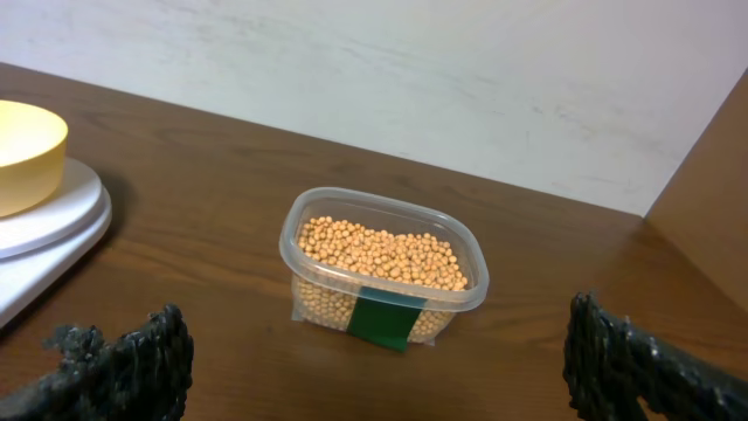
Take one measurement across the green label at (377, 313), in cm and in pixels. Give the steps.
True size ≈ 4.6 cm
Opposite edges: (354, 306), (413, 326)
Apparent size = sqrt((413 - 354)^2 + (326 - 306)^2) = 62 px
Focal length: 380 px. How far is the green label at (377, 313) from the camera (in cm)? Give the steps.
Distance = focal length * true size / apparent size = 380 * 4.6 / 62 = 28.2 cm
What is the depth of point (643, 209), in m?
0.686
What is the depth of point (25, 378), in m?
0.219
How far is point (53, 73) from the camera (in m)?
0.564
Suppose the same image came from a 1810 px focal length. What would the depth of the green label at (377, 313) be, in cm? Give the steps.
Distance = focal length * true size / apparent size = 1810 * 4.6 / 62 = 134.3 cm
